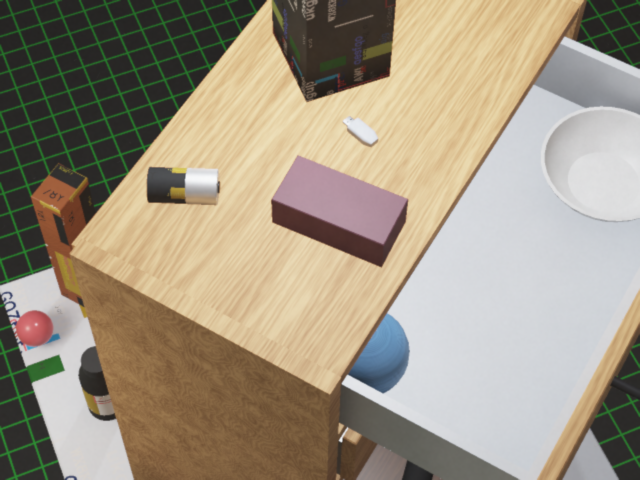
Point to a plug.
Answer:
[361, 131]

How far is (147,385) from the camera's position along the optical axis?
1.106 metres

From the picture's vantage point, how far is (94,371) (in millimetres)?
1379

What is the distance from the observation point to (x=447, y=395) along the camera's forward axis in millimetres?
1028

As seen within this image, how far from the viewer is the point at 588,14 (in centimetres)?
270.7

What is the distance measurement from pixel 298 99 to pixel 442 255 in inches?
6.66

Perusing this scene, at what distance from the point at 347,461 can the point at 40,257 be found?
144.3 cm

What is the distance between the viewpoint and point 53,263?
147.8 centimetres

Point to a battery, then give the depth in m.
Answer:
[183,186], 0.980 m

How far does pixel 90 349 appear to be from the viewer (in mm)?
1391

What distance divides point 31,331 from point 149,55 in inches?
49.29

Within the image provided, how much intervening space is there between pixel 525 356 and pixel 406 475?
7.68 inches

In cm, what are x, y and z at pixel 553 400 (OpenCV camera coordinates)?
(17.4, 11.9, 102.7)

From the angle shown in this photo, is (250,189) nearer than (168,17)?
Yes

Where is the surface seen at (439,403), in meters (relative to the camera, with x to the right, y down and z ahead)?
(0.089, 0.121, 1.025)

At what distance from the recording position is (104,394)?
4.618ft

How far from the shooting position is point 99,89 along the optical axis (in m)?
2.601

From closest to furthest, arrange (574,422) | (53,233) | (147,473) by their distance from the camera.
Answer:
(574,422), (147,473), (53,233)

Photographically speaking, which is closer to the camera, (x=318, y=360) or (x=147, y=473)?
(x=318, y=360)
